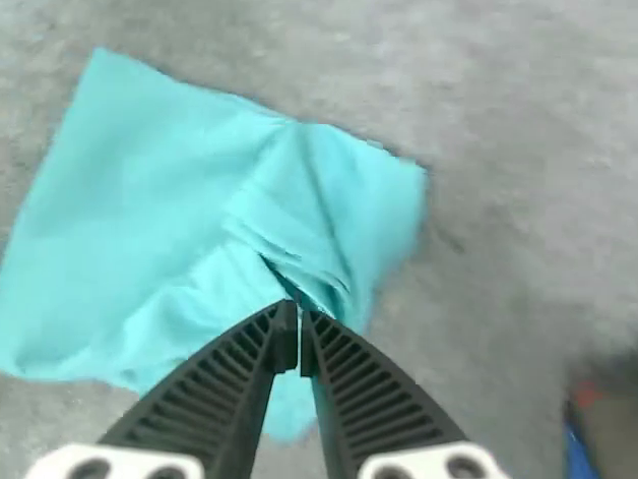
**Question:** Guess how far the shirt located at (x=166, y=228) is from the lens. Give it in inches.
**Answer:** 8.6 inches

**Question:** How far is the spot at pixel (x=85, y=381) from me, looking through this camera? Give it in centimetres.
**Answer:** 22.0 centimetres

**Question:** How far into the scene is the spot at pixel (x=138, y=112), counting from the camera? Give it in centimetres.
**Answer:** 22.8 centimetres

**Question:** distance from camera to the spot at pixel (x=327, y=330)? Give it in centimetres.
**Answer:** 11.9 centimetres

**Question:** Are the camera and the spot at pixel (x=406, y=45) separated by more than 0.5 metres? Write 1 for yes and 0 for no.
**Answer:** 0

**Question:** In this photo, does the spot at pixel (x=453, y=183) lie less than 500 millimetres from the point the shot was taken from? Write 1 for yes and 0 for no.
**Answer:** 1

